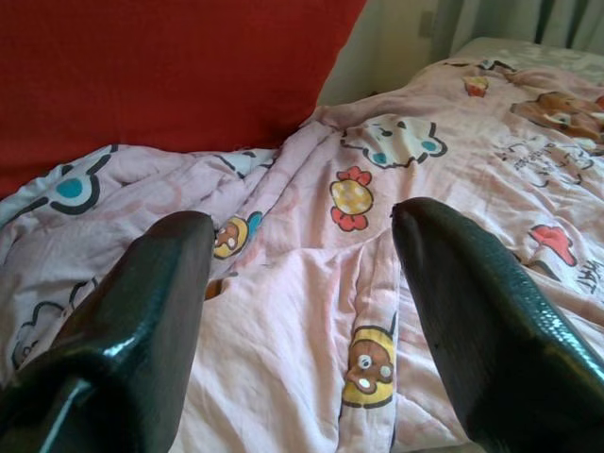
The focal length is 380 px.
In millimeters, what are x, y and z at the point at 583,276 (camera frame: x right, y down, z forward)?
(355, 69, 466)

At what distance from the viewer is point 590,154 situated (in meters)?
0.68

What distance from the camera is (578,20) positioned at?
3.560ft

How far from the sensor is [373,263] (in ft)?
1.37

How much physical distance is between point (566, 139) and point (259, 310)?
2.308ft

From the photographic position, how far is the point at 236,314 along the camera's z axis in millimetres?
349

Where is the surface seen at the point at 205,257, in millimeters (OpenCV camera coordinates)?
(-23, 9, 93)

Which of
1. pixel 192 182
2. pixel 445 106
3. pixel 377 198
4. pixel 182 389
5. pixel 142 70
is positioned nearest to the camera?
pixel 182 389

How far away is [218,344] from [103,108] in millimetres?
304

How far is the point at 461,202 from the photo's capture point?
579 millimetres

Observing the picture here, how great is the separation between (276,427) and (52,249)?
0.973 ft

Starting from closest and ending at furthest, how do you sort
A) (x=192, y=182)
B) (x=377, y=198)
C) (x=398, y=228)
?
(x=398, y=228) < (x=192, y=182) < (x=377, y=198)

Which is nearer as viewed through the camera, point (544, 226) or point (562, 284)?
point (562, 284)

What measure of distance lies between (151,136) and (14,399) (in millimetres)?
518

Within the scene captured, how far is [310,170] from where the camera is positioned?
2.033ft

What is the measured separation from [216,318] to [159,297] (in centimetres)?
29.9

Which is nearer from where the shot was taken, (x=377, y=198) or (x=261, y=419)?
(x=261, y=419)

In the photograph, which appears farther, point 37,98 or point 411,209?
point 37,98

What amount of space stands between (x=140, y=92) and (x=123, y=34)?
80mm

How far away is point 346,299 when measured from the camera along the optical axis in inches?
15.38

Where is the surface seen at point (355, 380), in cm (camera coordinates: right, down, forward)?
(5.0, 14.3, 33.8)

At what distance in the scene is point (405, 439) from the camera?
33.2 cm

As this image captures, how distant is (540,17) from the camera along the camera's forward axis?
3.723 ft
